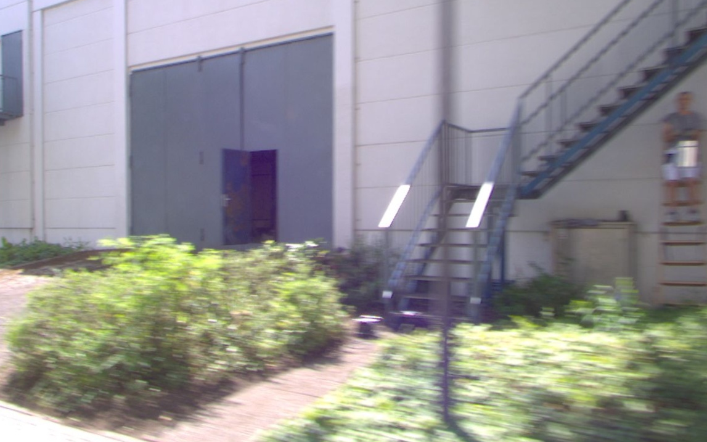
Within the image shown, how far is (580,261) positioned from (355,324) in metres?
3.97

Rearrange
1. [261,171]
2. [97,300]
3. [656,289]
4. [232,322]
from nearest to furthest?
[97,300]
[232,322]
[656,289]
[261,171]

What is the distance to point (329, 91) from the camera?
11.7m

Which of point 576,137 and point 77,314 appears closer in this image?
point 77,314

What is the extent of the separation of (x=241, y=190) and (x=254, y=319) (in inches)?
265

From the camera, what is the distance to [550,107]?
959cm

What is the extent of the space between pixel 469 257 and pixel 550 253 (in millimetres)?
1304

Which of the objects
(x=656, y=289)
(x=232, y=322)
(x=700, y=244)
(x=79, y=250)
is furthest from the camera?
(x=79, y=250)

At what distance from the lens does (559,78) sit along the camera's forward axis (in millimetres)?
9573

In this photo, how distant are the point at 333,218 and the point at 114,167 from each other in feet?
21.4

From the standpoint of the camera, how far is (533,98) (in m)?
9.60

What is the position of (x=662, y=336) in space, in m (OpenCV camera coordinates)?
(2.54, 0.91, 5.11)

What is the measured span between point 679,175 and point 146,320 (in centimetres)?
704

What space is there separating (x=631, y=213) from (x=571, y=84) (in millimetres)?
2030

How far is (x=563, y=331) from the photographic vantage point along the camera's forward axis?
20.2 ft

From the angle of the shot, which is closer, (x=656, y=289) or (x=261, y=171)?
(x=656, y=289)

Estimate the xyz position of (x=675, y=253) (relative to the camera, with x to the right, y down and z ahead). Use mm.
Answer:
(4571, 450, 8851)

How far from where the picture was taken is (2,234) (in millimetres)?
16969

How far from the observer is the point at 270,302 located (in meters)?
6.32

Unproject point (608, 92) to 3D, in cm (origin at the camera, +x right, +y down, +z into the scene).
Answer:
(376, -183, 920)

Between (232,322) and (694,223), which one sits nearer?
(232,322)

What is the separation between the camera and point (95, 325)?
522 cm

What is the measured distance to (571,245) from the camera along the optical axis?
30.3 feet
